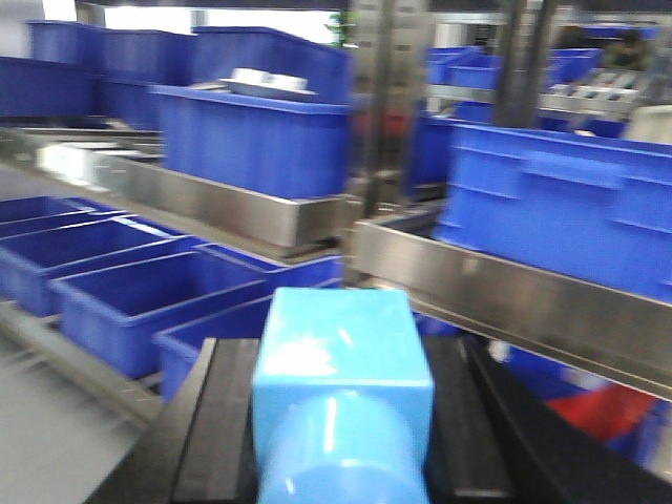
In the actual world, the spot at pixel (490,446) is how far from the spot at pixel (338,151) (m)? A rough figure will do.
about 0.79 meters
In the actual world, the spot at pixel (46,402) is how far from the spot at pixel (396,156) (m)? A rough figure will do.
about 1.40 meters
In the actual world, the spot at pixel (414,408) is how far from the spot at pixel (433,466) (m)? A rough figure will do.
about 0.01 meters
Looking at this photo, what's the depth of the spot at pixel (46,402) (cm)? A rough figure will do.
about 162 centimeters
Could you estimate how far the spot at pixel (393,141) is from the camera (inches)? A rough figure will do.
about 33 inches
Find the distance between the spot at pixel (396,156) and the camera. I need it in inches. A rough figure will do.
about 34 inches
